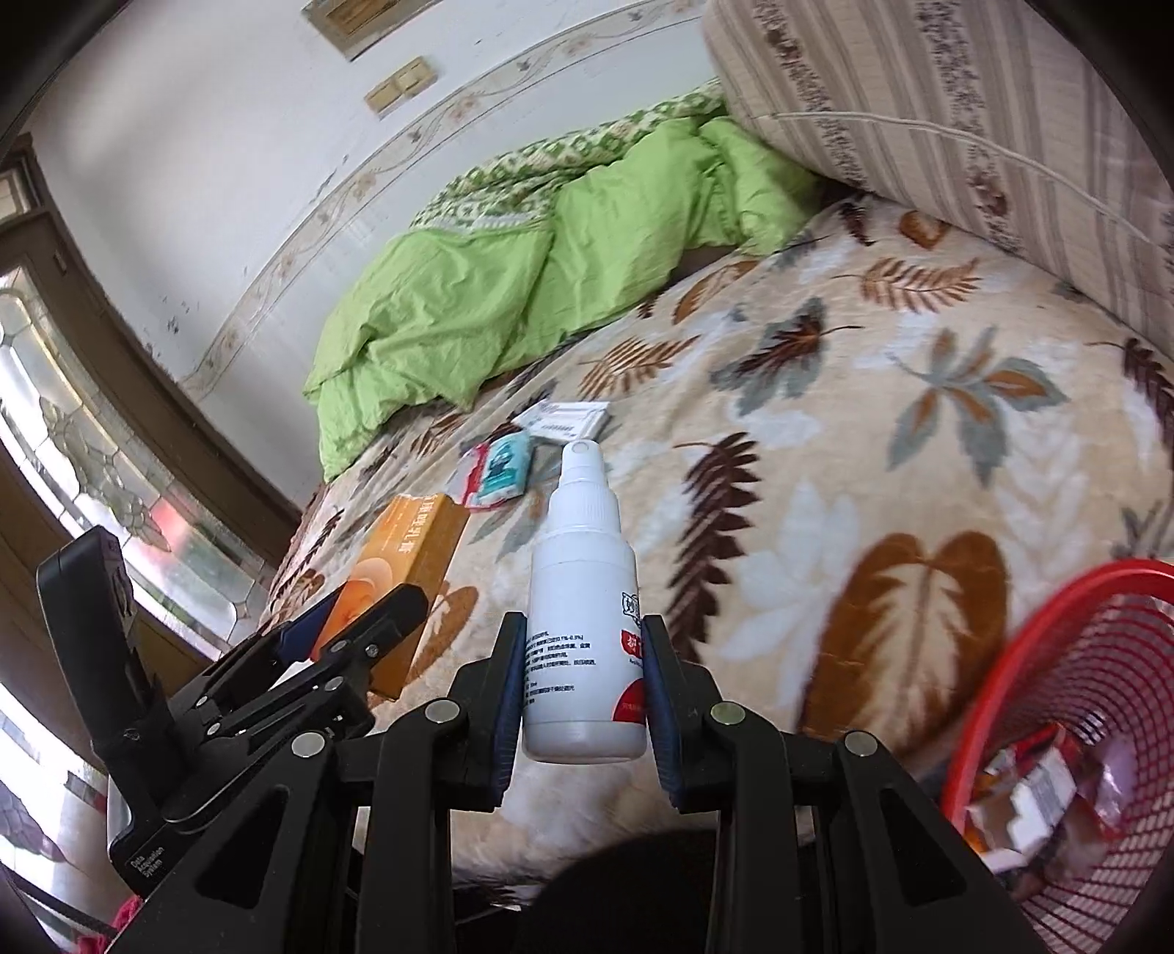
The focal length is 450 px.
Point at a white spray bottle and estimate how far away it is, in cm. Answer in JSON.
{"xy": [585, 667], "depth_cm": 9.6}
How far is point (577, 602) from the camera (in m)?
0.106
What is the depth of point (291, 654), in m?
0.175
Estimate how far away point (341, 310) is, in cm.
79.5
